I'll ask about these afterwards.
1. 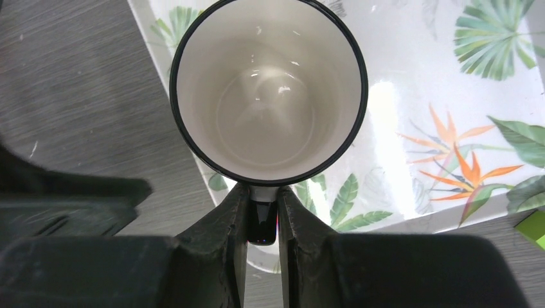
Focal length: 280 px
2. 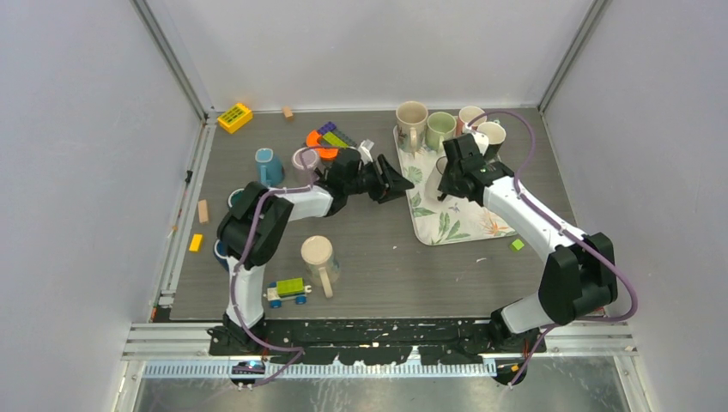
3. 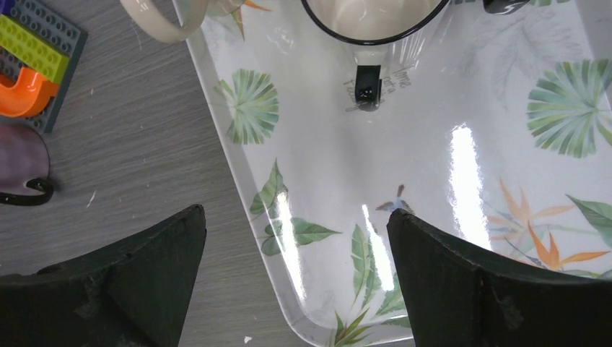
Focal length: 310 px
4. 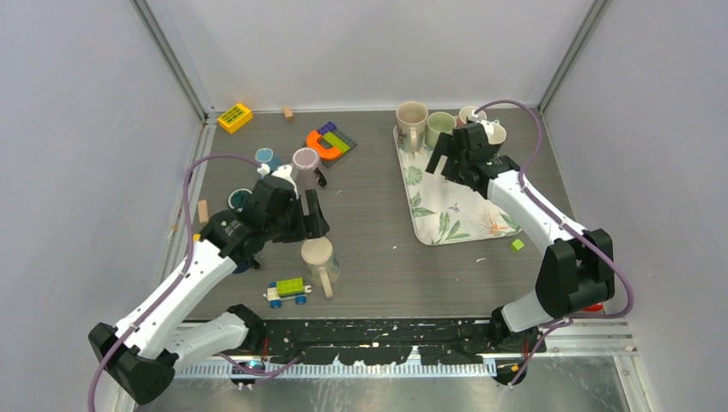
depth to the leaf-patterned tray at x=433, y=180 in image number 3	257 millimetres
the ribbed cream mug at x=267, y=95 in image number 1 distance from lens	147 millimetres
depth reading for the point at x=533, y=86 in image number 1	219 millimetres
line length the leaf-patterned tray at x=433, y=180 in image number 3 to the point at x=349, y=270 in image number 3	109 millimetres
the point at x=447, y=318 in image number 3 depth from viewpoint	91 millimetres
